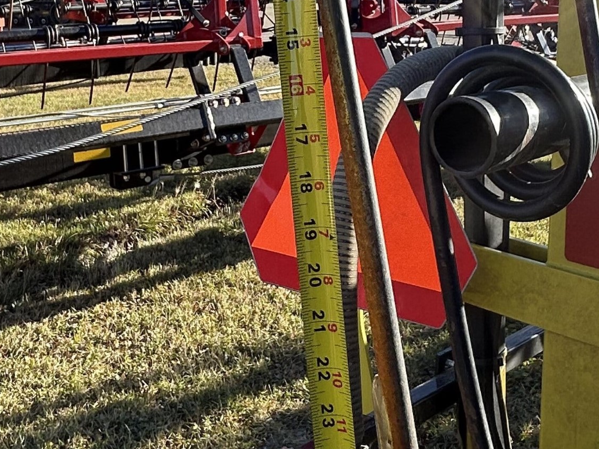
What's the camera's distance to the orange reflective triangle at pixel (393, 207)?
Somewhere near 43.6 inches.

